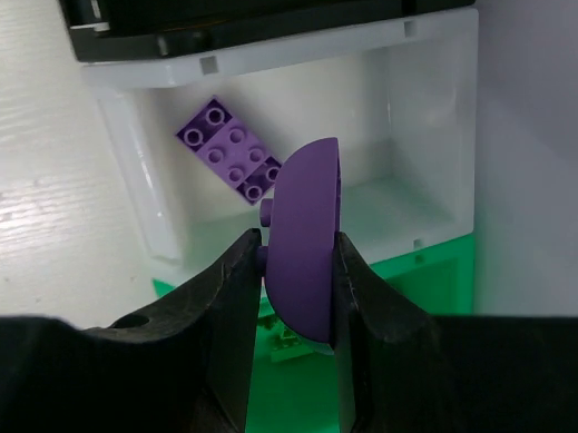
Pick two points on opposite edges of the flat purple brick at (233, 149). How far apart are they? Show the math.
Actual size ~ 3.0 cm
Edge pixels: (214, 171), (250, 132)
Size in the image = sqrt((250 - 214)**2 + (171 - 132)**2) = 53 px
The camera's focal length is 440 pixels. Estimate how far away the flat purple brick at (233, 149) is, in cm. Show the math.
Depth = focal length * actual size / size in the image = 440 * 3.0 / 53 = 24.9 cm
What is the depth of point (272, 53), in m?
0.179
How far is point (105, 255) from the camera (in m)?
0.269
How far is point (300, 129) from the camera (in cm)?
27.4
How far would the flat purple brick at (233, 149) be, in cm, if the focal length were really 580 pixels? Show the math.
Depth = focal length * actual size / size in the image = 580 * 3.0 / 53 = 32.8 cm
